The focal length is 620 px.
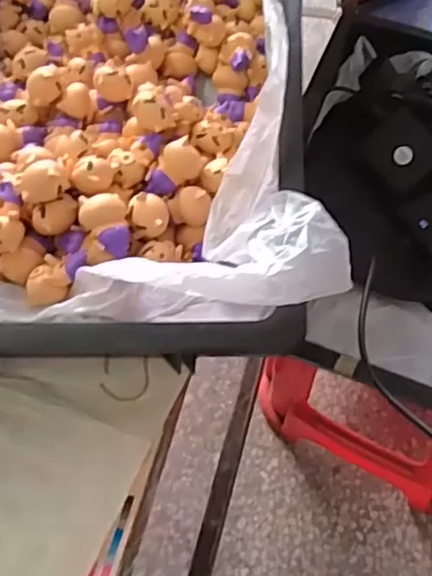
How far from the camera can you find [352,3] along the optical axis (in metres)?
1.200

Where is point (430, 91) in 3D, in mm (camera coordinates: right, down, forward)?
(269, -247, 728)

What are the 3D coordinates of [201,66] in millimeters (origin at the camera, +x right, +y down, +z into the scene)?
(-13, -196, 529)

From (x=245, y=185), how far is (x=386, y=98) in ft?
1.164

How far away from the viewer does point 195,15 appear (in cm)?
49.0

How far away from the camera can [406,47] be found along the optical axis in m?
0.720

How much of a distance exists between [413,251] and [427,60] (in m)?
0.253

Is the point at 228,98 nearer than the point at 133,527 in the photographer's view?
No

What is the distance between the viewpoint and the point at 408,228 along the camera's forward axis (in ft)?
2.237

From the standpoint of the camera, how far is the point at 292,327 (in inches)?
14.51

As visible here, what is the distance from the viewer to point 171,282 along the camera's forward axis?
1.153ft

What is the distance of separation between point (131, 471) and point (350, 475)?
0.705 metres

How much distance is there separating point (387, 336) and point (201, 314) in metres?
0.339

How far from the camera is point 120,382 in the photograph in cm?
45.3

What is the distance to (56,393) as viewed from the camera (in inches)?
18.16

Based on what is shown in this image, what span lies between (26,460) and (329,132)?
0.483 meters

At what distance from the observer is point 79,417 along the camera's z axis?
0.450 meters

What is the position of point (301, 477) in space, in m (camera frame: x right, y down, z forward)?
(0.146, 0.309, 1.064)

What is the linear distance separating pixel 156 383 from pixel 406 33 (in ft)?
1.769
